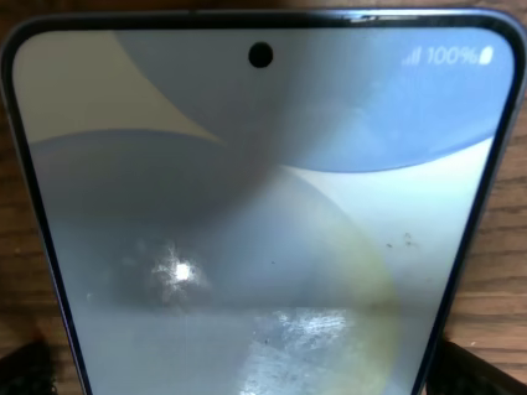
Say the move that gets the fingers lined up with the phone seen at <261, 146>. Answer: 0.6 cm to the right and 5.5 cm up, roughly.
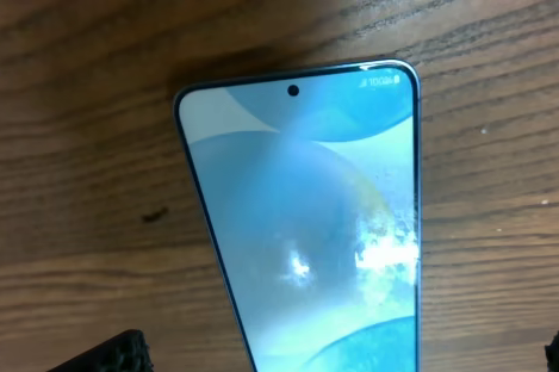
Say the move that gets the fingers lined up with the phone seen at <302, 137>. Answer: 1.1 cm to the left and 4.0 cm up, roughly.
